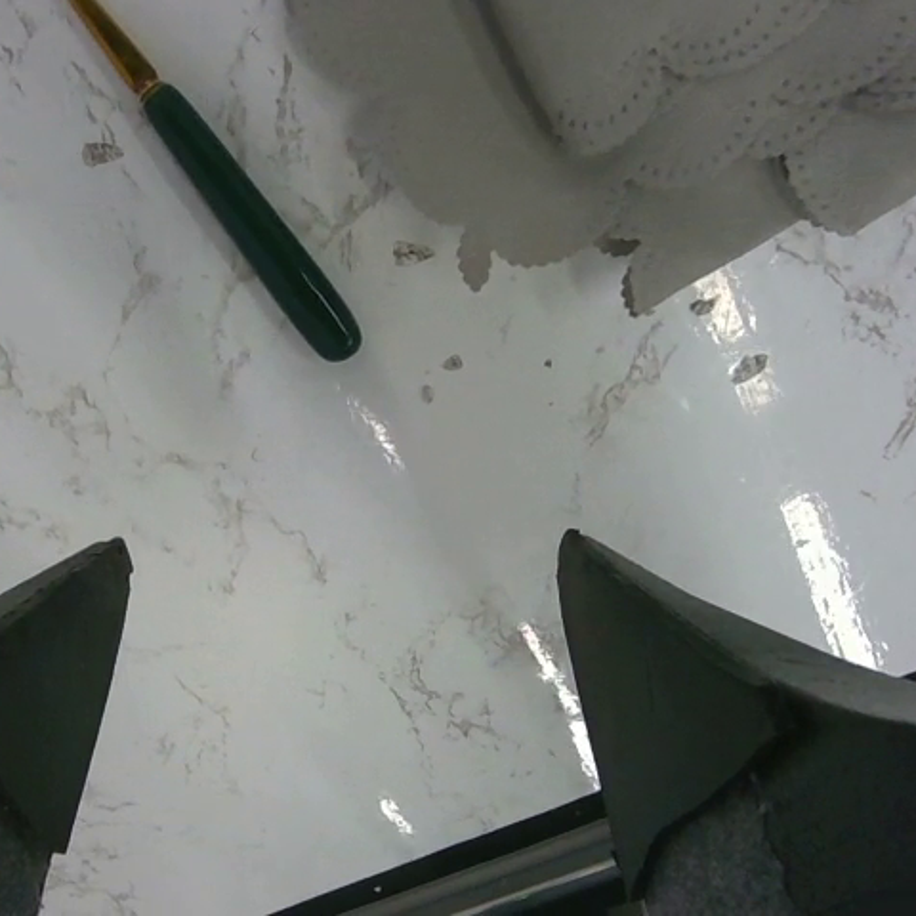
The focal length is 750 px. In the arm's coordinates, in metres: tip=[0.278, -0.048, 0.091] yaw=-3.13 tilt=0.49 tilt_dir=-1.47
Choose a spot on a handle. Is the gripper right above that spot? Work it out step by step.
Handle: at (289, 271)
Where the gripper would land: (356, 419)
Gap right in the picture ≈ -0.016 m
Gap up in the picture ≈ 0.044 m
Picture right, in the arm's axes = (cos(yaw), sin(yaw)) = (cos(-3.13), sin(-3.13)) = (-1.000, -0.012)
Picture up, in the arm's axes = (-sin(yaw), cos(yaw)) = (0.012, -1.000)
Move = gap right × picture right + gap up × picture up = -0.016 × (-1.000, -0.012) + 0.044 × (0.012, -1.000) = (0.017, -0.044) m
Target = tip + move = (0.278, -0.048) + (0.017, -0.044) = (0.295, -0.092) m
Distance to move = √(0.017² + (-0.044)²) = 0.047 m
Lined up (within 0.02 m)? 0.047 ≥ 0.02, so no
